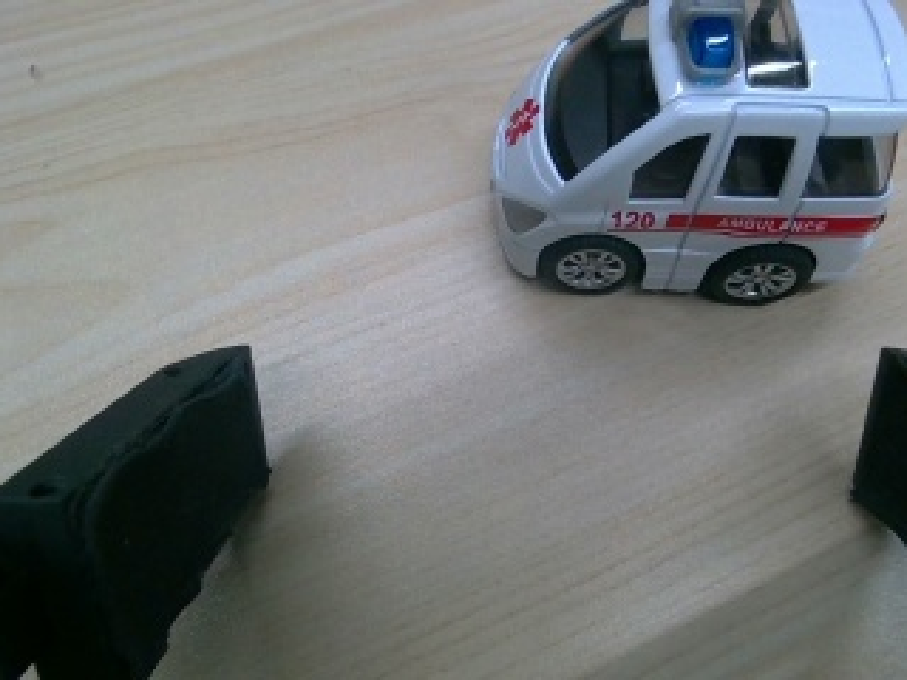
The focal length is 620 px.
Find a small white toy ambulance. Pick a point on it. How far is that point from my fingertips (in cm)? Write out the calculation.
Where the fingertips would meet: pixel (556, 381), depth ≈ 11.4 cm
Small white toy ambulance: pixel (701, 123), depth ≈ 8.0 cm
Forward = object depth - fingertip depth = 8.0 - 11.4 = -3.4 cm
Right of the fingertips ≈ 1.6 cm
Down from the fingertips ≈ -3.6 cm
Distance = sqrt(forward^2 + right^2 + down^2) = sqrt((-3.4)^2 + 1.6^2 + (-3.6)^2) = 5.2 cm
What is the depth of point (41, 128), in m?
0.131
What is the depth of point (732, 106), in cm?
8.0
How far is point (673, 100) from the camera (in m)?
0.081
